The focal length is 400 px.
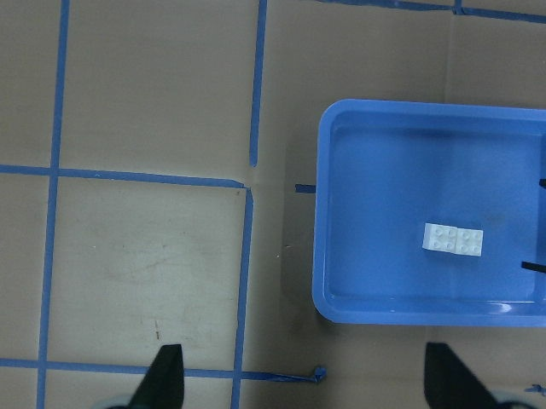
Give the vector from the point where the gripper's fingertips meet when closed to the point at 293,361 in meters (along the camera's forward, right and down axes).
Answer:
(0.345, 0.010, 0.141)

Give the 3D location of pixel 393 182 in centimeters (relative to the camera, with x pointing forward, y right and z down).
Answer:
(50.6, 15.2, -3.0)

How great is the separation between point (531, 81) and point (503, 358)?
0.363 m

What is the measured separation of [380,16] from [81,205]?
448mm

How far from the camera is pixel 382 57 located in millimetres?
505

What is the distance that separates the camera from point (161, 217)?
0.498 m

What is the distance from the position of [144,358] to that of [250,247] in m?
0.193

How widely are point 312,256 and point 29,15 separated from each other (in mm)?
463

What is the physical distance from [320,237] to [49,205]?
0.337 metres

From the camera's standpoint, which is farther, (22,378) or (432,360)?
(22,378)

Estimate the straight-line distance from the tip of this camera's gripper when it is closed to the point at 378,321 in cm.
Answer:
34.6

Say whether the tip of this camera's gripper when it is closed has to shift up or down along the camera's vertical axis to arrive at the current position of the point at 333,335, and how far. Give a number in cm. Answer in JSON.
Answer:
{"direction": "down", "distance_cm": 10.8}

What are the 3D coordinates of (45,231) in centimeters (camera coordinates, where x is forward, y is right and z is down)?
(49.2, -28.6, 3.1)

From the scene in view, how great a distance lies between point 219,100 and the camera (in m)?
0.499

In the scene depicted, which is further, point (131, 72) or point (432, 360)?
point (131, 72)

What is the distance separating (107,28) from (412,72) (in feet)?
1.271

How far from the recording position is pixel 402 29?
19.91 inches

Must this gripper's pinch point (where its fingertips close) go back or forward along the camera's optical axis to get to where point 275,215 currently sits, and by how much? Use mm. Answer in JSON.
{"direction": "forward", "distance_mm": 342}

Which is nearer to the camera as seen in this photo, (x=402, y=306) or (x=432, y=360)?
(x=432, y=360)

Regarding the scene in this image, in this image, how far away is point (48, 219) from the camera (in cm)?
49.2

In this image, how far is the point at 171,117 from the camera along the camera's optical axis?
0.497 metres

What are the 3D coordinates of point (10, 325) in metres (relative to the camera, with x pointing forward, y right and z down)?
(0.492, -0.330, 0.150)

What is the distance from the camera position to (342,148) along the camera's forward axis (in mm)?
503

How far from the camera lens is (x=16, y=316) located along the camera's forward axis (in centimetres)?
49.2

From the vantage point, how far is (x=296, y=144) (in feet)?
1.649
